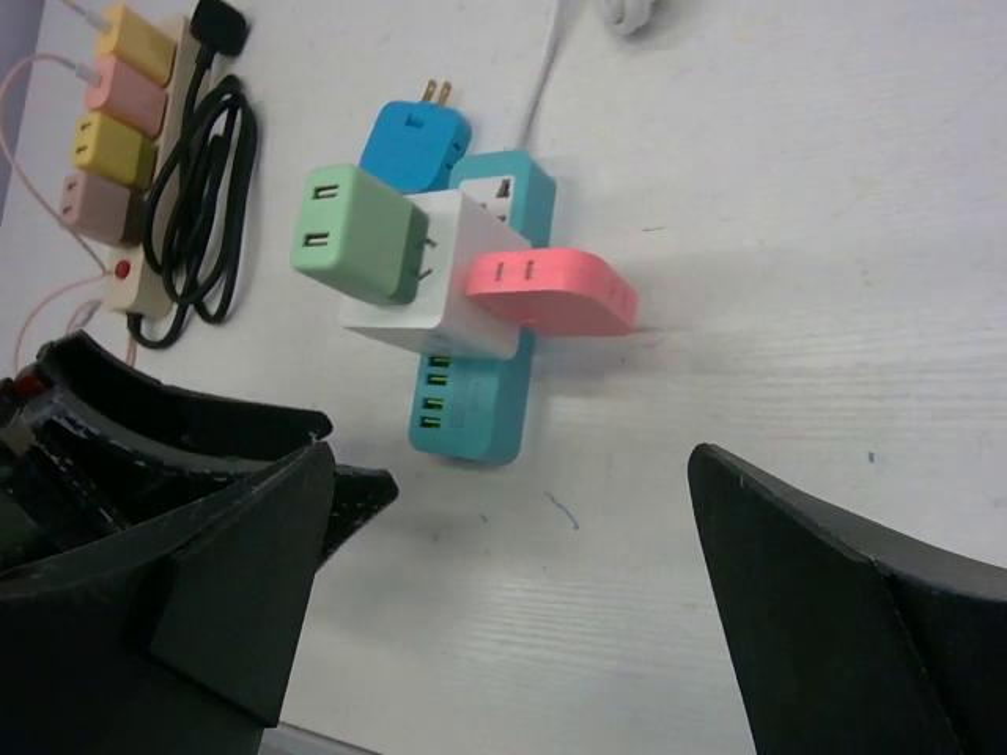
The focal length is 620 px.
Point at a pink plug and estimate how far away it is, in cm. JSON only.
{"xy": [551, 293], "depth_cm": 22.3}
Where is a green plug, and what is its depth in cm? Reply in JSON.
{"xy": [354, 236], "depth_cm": 21.5}
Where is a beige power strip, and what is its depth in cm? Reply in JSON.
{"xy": [139, 287], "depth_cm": 45.4}
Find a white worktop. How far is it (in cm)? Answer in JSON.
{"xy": [818, 236], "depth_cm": 26.5}
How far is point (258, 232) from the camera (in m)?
0.442
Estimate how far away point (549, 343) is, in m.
0.317
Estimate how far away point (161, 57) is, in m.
0.468
